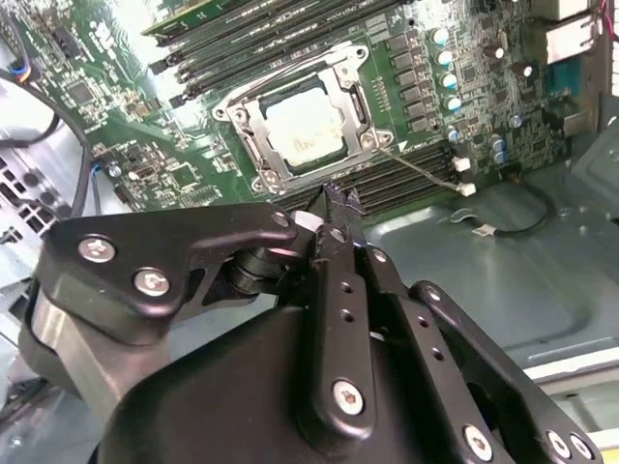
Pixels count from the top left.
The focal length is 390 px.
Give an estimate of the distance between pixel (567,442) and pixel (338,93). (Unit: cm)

~20.1 centimeters

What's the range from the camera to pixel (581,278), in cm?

~19.2 centimeters

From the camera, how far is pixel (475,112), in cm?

~24.5 centimeters

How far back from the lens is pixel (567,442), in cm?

~7.8 centimeters

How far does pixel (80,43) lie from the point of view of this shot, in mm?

~221 millimeters

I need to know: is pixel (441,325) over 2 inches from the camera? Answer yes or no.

yes

